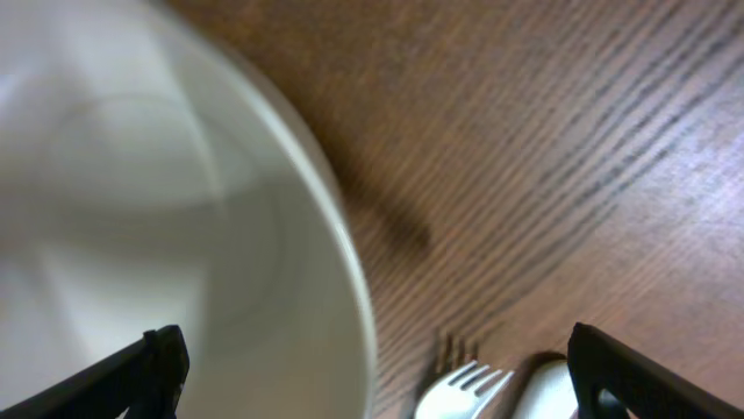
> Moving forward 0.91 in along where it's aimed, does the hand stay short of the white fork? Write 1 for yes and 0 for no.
1
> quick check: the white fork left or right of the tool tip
Right
